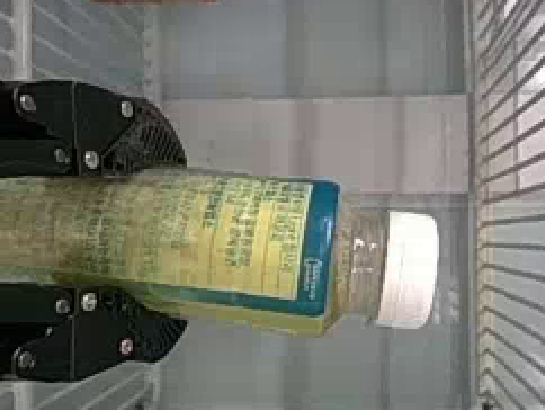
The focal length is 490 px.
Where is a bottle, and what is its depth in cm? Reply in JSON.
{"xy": [242, 248], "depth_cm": 14.3}
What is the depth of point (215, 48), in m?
0.441
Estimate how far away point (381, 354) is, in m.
0.435
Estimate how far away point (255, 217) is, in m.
0.146
